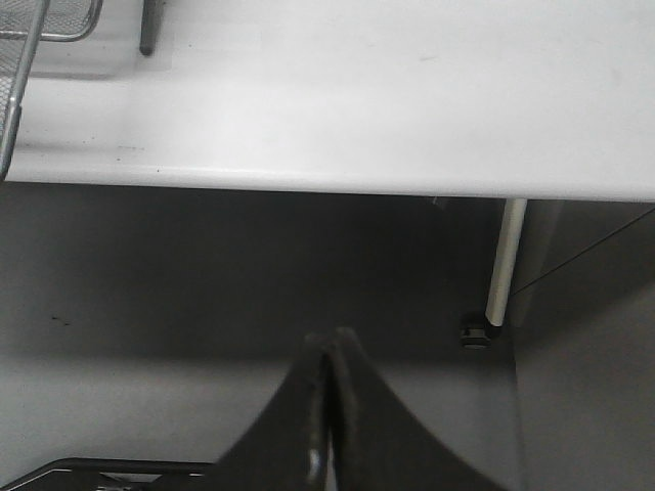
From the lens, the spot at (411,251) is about 114.8 centimetres away.
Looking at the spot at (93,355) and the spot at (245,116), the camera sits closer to the spot at (245,116).
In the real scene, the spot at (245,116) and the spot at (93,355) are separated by 84.3 centimetres, point to point.
